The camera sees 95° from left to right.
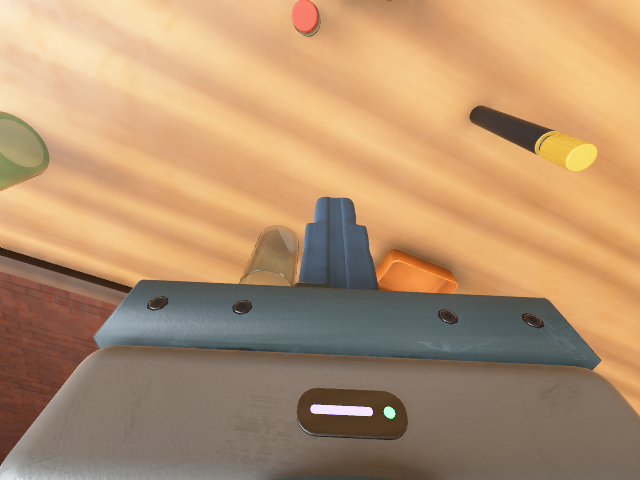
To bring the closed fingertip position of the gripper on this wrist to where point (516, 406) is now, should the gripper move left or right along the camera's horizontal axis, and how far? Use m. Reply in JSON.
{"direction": "right", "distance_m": 0.028}

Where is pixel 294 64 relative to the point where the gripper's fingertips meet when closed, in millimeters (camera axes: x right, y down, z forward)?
(-30, -136, 88)

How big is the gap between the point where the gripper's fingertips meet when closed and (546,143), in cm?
13.6

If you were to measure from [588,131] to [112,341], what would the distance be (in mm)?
387

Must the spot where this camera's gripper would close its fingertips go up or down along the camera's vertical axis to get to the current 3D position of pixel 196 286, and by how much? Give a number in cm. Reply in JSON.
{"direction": "down", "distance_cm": 2.7}

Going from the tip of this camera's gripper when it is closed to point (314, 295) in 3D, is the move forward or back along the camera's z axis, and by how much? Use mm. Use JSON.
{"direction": "back", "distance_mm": 87}

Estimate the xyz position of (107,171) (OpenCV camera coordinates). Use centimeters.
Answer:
(-22.4, -7.2, 30.7)

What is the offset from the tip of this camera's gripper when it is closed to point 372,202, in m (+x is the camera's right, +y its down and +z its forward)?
(0.050, -0.026, 0.157)

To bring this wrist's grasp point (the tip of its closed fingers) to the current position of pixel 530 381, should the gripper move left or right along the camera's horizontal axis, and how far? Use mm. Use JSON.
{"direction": "right", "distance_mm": 33}

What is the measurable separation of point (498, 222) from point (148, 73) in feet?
1.26

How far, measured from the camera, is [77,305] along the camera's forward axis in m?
1.45

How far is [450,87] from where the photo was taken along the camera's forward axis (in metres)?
0.26

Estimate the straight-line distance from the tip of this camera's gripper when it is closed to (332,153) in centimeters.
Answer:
14.8

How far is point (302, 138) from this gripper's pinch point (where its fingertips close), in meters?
0.15

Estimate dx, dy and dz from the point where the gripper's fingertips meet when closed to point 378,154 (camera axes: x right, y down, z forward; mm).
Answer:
(51, -71, 128)

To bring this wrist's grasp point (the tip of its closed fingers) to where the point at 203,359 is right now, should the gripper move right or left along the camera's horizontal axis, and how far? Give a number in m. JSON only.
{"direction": "left", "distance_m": 0.031}

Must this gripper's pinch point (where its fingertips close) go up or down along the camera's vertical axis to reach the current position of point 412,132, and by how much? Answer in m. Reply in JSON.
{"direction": "up", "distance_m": 0.088}

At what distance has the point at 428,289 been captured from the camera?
38.3 cm

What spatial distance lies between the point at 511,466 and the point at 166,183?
13.58 inches

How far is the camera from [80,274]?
0.38m
